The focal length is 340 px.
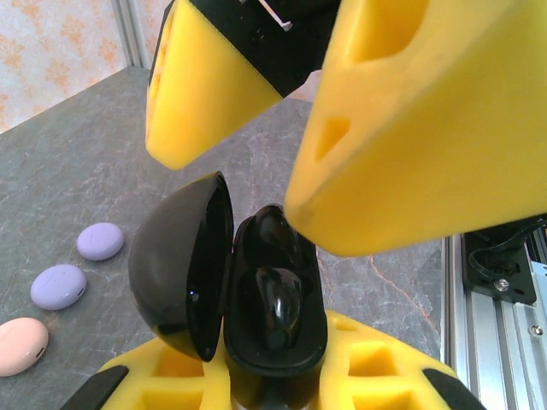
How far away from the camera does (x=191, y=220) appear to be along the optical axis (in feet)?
0.207

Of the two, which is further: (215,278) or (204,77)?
(204,77)

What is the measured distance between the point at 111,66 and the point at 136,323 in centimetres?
67.3

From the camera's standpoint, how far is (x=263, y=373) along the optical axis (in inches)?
2.23

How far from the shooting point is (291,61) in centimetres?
15.2

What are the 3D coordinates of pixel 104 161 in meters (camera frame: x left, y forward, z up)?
(0.254, 0.515, 0.069)

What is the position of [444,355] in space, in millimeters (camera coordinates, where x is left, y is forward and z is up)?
(-165, 314, -141)

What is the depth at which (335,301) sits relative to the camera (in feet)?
1.155

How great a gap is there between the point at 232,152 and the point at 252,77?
15.88 inches

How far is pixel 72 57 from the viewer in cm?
67.7

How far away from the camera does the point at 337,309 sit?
344 millimetres

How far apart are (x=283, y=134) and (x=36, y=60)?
1.559 ft

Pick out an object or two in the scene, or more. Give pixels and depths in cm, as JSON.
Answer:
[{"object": "glossy black earbud", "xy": [275, 299], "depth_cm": 5.9}, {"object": "aluminium rail", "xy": [490, 333], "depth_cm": 33.2}, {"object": "black charging case", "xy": [273, 316], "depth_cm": 5.8}]

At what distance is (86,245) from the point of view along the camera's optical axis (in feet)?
1.211

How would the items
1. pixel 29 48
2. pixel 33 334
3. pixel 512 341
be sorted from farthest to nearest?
pixel 29 48 > pixel 512 341 > pixel 33 334

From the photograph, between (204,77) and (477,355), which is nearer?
(204,77)

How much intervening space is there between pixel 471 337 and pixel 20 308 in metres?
0.448

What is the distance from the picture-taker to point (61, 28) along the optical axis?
64.1cm
